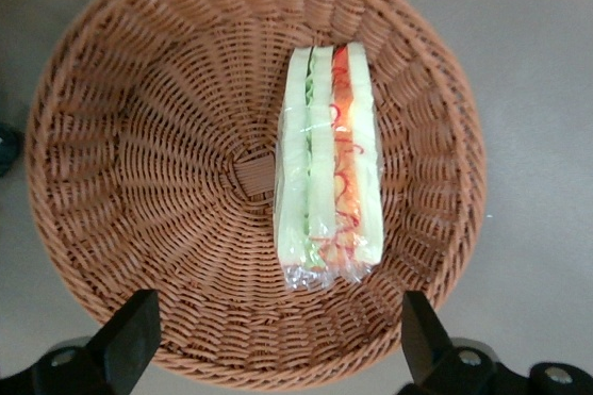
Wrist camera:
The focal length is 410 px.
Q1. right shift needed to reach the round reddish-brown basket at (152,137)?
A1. no

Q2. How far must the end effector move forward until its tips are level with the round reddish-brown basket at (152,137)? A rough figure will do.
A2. ~15 cm

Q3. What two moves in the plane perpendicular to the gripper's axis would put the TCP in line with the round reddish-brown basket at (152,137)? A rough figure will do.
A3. 10 cm to the left, 5 cm up

